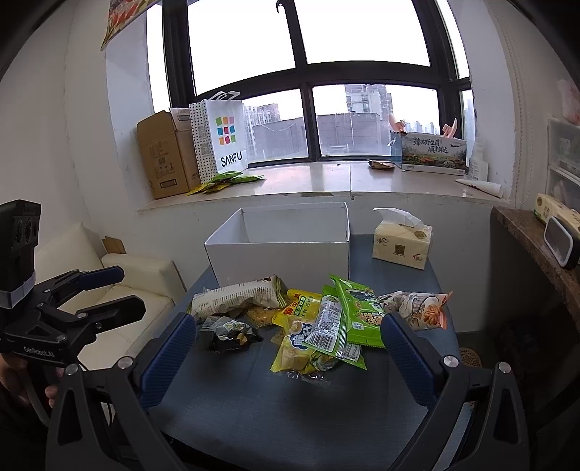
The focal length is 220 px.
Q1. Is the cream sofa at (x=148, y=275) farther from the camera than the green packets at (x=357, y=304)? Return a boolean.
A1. True

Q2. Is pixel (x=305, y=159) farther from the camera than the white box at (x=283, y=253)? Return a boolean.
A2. True

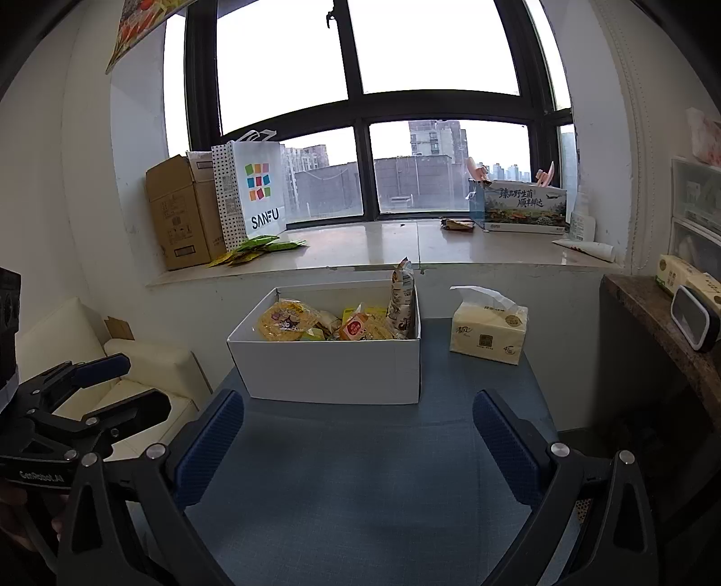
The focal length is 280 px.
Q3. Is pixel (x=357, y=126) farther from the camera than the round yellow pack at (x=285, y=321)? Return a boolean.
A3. True

